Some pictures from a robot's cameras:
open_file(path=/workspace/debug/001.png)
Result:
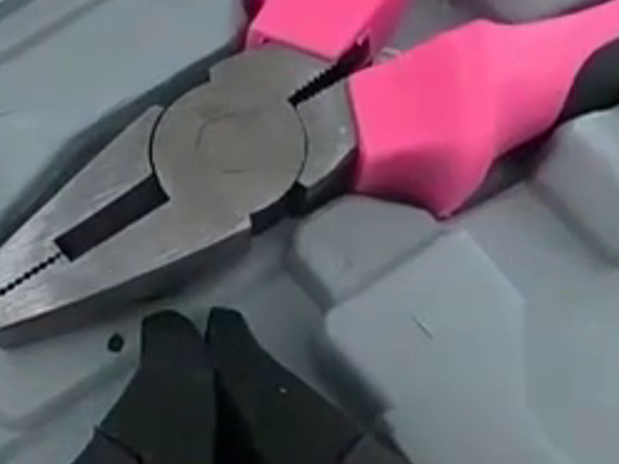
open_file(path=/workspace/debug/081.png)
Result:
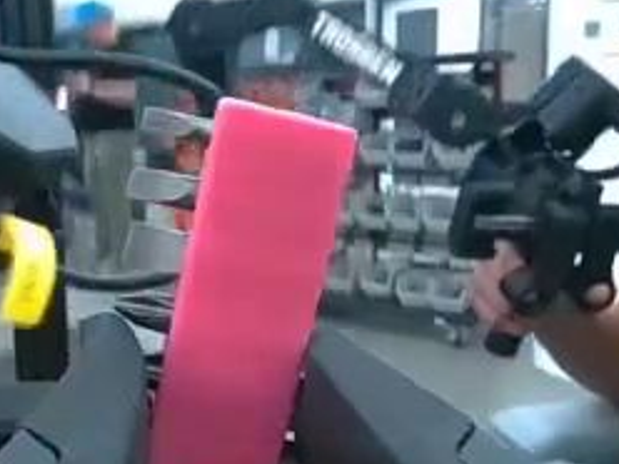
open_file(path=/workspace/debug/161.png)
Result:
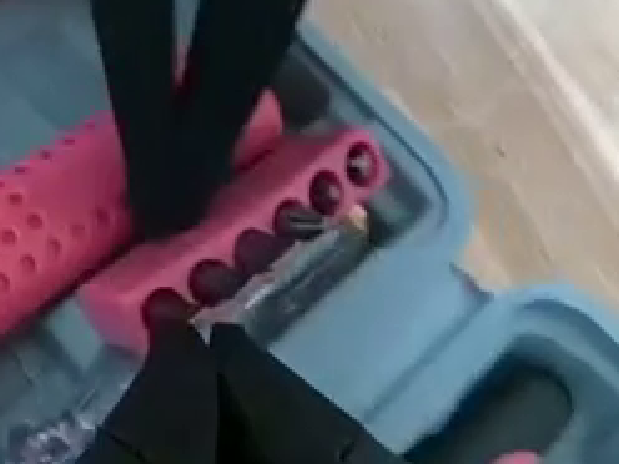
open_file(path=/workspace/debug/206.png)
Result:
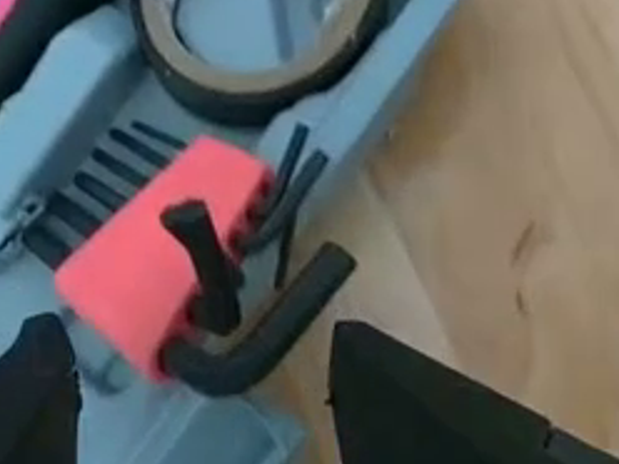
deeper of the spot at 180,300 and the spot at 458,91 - The spot at 458,91
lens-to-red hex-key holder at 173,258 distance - 13 centimeters
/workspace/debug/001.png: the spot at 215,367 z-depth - 9 centimeters
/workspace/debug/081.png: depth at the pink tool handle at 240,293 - 10 centimeters
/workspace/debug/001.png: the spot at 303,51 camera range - 11 centimeters
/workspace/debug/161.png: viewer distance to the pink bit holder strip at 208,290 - 12 centimeters
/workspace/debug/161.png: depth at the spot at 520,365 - 13 centimeters
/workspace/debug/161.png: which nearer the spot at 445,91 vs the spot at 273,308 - The spot at 273,308
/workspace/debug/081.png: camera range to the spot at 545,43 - 398 centimeters
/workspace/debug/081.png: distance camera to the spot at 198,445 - 10 centimeters
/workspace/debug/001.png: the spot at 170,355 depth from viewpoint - 9 centimeters
